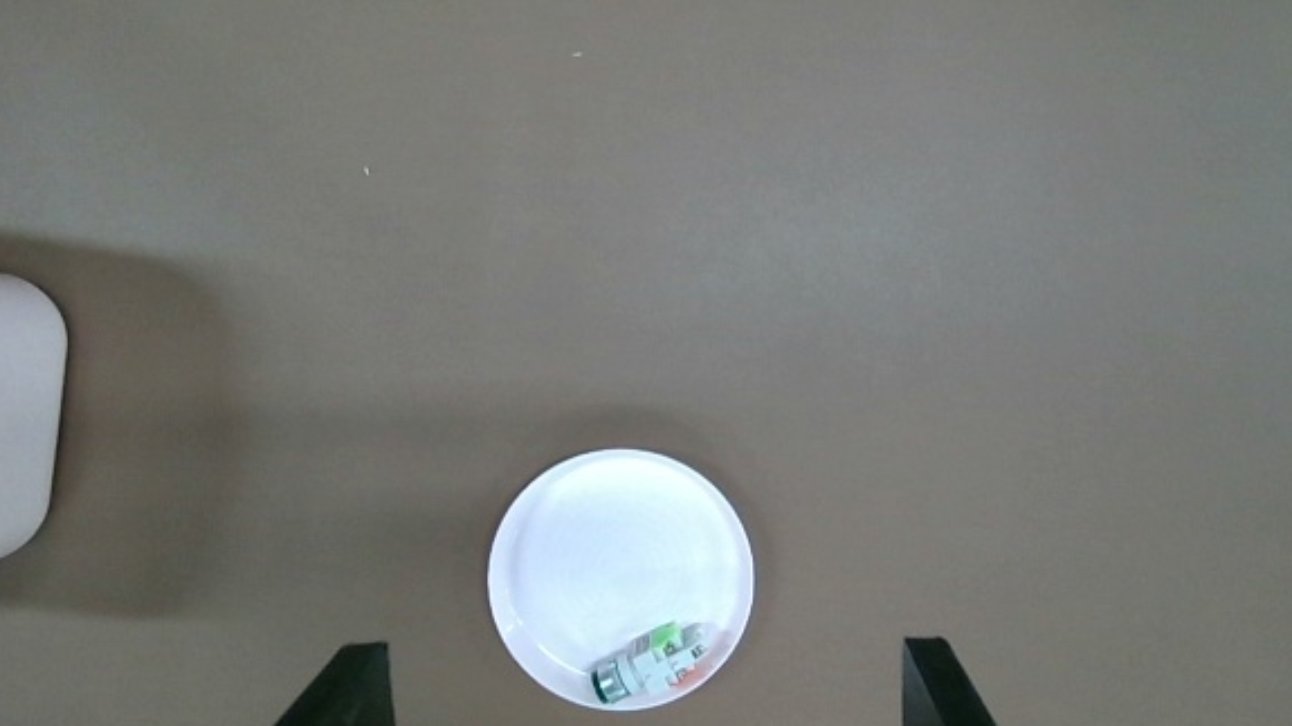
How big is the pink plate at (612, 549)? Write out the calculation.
True span: about 18.5 cm
Edges: (488, 581), (753, 581)
Span in the image = 753 - 488 = 265 px
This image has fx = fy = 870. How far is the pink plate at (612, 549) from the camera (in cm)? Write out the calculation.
Depth = focal length * true span / span in the image = 870 * 18.5 / 265 = 60.7 cm
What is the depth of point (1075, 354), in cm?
62.3
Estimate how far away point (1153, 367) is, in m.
0.625
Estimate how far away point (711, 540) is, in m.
0.617
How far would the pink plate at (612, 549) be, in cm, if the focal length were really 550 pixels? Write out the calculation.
Depth = focal length * true span / span in the image = 550 * 18.5 / 265 = 38.4 cm
